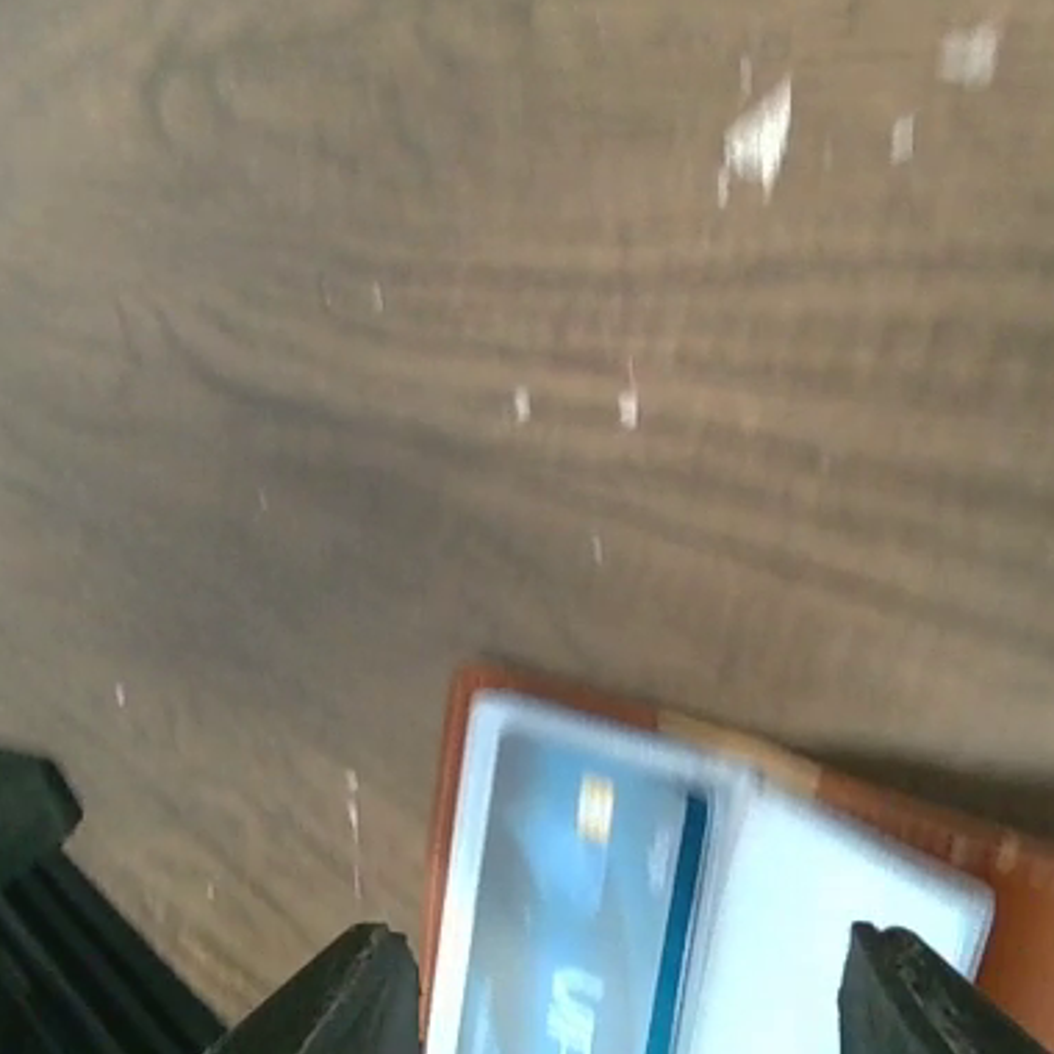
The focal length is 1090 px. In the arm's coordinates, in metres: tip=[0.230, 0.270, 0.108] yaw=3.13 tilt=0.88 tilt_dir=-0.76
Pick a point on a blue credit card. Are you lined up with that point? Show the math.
Blue credit card: pixel (597, 836)
Spot straight below the gripper: (962, 898)
Gap right in the image: about -0.082 m
Gap up in the image: about 0.001 m
Image right, in the arm's axes = (cos(yaw), sin(yaw)) = (cos(3.13), sin(3.13)) = (-1.000, 0.012)
Image up, in the arm's axes = (-sin(yaw), cos(yaw)) = (-0.012, -1.000)
Move = gap right * image right + gap up * image up = -0.082 * (-1.000, 0.012) + 0.001 * (-0.012, -1.000) = (0.082, -0.002) m
Goal = tip + move = (0.230, 0.270) + (0.082, -0.002) = (0.312, 0.268) m
Length of the move = sqrt(0.082^2 + (-0.002)^2) = 0.082 m
Lined up (within 0.02 m)? 0.082 >= 0.02, so no
